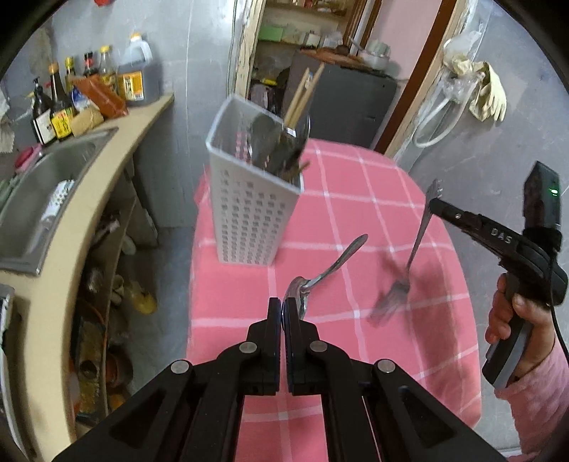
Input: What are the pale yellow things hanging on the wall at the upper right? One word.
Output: Gloves
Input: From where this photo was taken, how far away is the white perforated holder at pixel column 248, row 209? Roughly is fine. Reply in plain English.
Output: 19 cm.
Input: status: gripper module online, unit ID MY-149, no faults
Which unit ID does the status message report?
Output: Unit ID MY-149
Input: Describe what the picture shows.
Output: A kitchen with a pink table holding a tall white utensil holder, a sink counter with bottles on the left, and black gripper hardware in the foreground and at the right.
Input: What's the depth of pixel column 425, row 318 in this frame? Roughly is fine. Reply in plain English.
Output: Looks like 27 cm.
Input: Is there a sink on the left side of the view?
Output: Yes, there's a metal sink set into the counter on the left.
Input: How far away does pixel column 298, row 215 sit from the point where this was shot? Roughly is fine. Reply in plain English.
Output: 34 cm.
